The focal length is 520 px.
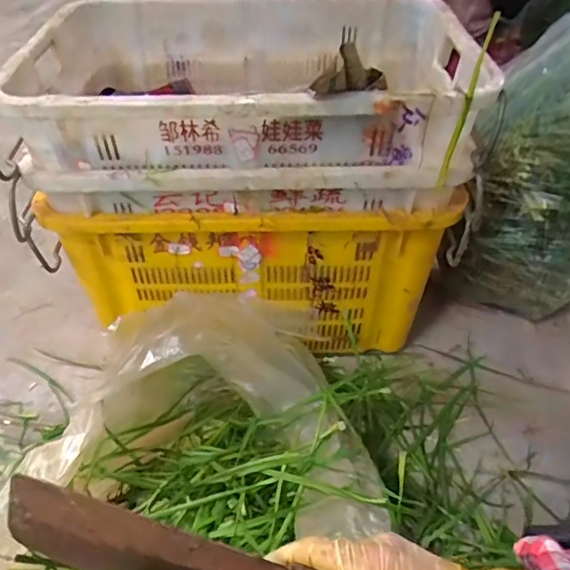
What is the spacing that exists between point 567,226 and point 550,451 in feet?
1.301

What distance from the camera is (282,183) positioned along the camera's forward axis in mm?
762

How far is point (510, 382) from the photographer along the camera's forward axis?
3.348 ft

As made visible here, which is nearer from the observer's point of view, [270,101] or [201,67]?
[270,101]

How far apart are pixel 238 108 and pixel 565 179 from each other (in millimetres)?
596

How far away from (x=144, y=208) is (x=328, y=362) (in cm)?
47.7

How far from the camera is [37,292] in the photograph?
1.227m

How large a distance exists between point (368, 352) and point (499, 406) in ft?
0.842

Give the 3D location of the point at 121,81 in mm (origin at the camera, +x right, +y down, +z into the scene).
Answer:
(-363, -449, 1158)

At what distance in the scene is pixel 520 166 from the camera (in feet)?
3.216

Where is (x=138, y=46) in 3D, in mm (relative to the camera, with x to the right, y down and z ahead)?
(-312, -506, 1114)

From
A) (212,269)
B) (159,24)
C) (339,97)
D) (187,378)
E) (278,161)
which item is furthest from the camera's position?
(159,24)

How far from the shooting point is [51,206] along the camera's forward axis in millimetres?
833

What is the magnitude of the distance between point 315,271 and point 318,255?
0.126 feet

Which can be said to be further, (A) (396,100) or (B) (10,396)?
(B) (10,396)

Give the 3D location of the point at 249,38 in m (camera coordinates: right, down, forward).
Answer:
(-0.076, -0.529, 1.135)

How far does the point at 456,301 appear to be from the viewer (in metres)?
1.164

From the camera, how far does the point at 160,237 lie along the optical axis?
843mm

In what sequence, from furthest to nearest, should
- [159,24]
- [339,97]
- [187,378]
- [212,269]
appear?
[159,24]
[187,378]
[212,269]
[339,97]

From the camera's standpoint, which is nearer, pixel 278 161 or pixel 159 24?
pixel 278 161

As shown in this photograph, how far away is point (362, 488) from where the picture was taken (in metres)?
0.635

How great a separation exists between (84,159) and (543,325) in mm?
942

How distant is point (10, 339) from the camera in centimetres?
113.7
